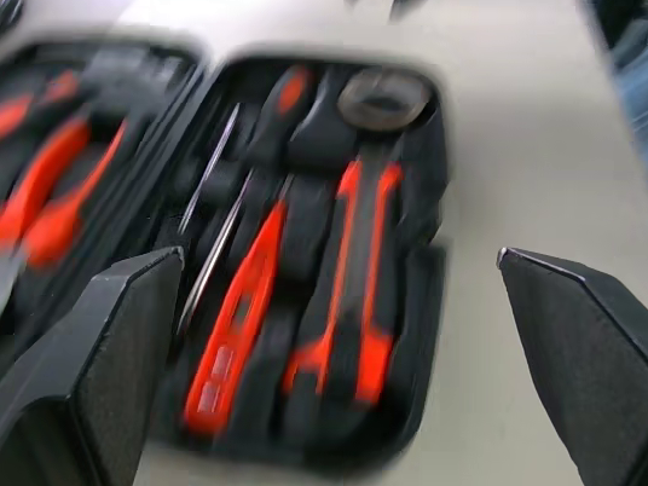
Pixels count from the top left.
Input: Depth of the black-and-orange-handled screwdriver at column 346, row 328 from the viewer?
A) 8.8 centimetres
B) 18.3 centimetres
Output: B
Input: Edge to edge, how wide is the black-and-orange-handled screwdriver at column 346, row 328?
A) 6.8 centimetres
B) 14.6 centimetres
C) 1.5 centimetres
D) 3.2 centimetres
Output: D
